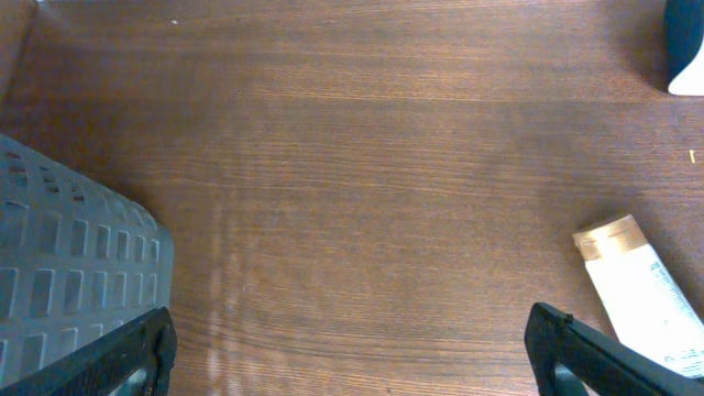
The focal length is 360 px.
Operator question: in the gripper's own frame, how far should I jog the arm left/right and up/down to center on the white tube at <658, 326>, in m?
0.248 metres to the right, then 0.146 metres down
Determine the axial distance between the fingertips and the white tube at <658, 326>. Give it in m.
roughly 0.142 metres
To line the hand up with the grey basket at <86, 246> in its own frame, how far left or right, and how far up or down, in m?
0.184 metres to the left, then 0.065 metres down
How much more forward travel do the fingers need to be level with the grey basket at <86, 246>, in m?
roughly 0.133 metres
